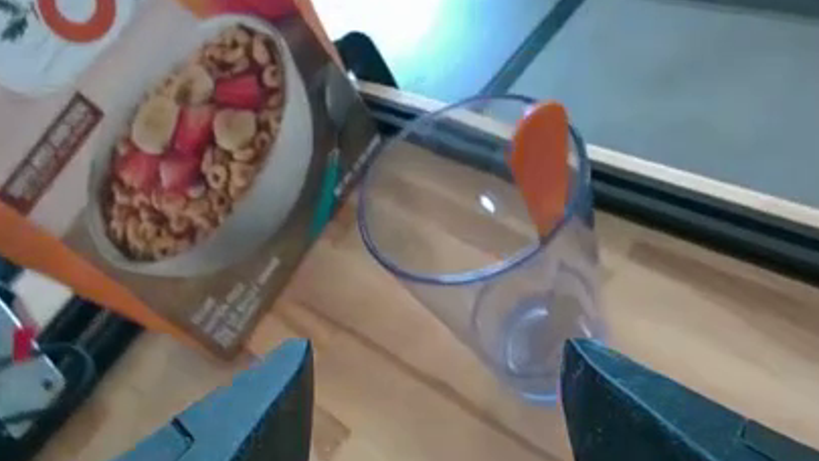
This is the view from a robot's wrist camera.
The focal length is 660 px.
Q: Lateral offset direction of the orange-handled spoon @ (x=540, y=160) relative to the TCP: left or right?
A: Hmm, right.
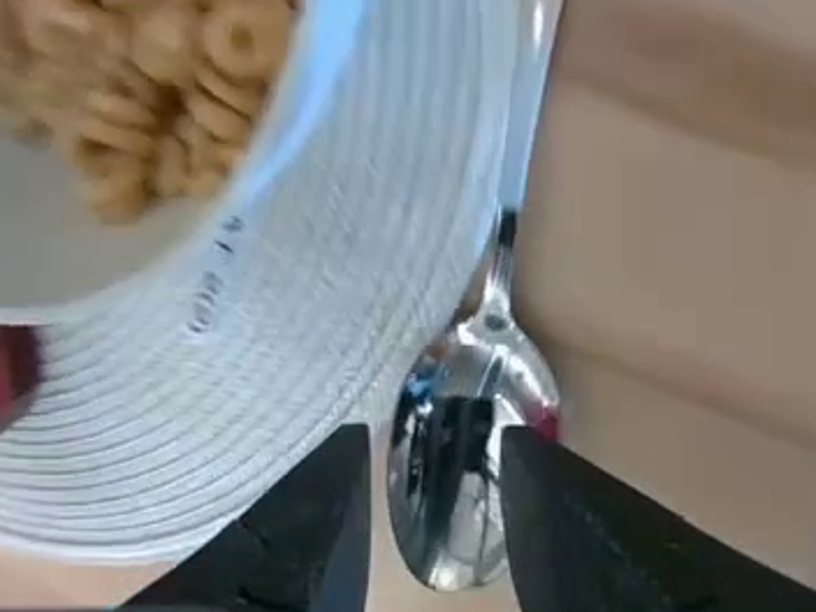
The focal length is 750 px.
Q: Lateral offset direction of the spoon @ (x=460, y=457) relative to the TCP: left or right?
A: Hmm, right.
